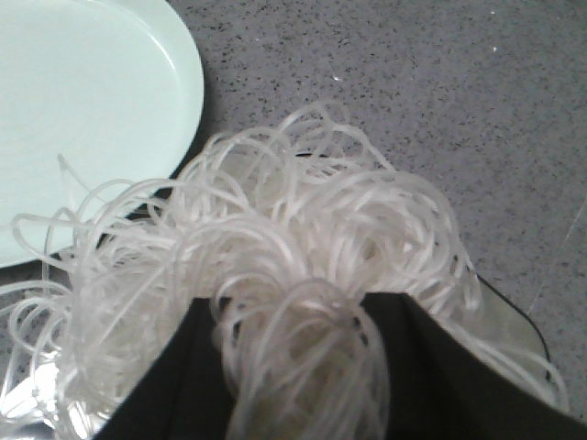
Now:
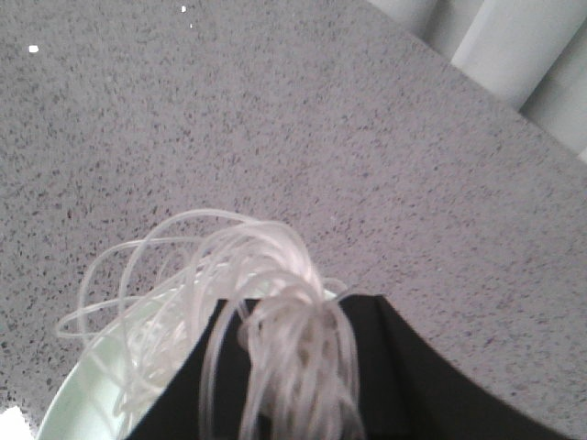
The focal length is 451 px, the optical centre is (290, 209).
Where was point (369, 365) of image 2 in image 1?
on the gripper
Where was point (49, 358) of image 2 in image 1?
out of view
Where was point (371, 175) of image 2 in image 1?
out of view
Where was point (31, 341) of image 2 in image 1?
out of view
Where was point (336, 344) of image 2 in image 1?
moved
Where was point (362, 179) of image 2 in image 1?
out of view
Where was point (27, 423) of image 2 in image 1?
out of view
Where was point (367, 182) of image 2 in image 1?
out of view
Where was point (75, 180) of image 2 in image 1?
out of view
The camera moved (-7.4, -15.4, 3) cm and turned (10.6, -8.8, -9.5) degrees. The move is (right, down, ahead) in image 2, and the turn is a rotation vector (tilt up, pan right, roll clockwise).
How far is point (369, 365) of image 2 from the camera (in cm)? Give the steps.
In image 1: it moves with the camera, so can't triangulate
Estimated depth: about 9.2 cm
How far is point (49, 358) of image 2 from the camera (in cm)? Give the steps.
In image 1: out of view, so can't triangulate
Estimated depth: about 23.1 cm
